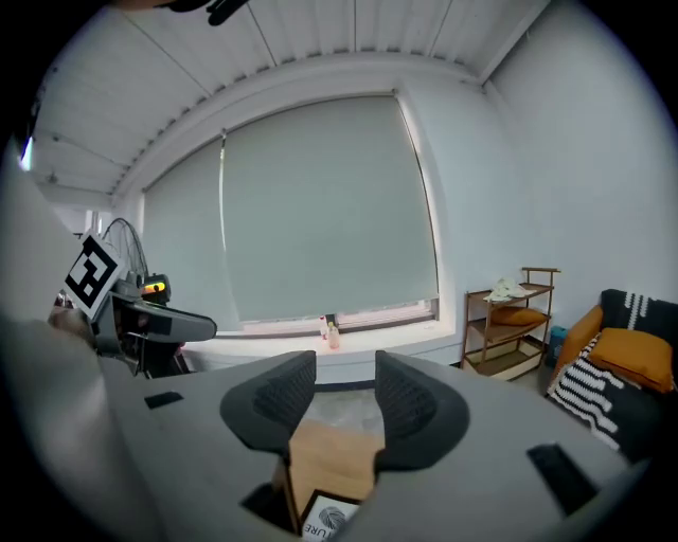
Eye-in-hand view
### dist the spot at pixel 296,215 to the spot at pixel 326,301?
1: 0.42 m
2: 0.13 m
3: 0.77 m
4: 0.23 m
3: 0.77 m

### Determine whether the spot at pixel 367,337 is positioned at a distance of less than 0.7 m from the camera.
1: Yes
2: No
2: No

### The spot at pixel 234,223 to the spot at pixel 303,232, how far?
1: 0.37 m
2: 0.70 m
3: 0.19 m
2: 0.70 m

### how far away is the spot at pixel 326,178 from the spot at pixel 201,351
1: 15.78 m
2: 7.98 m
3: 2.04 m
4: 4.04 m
3: 2.04 m

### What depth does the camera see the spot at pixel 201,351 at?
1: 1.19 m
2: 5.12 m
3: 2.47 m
1: 1.19 m

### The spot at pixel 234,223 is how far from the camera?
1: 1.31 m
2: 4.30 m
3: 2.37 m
1: 1.31 m

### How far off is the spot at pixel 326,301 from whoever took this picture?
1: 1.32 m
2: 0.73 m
1: 1.32 m

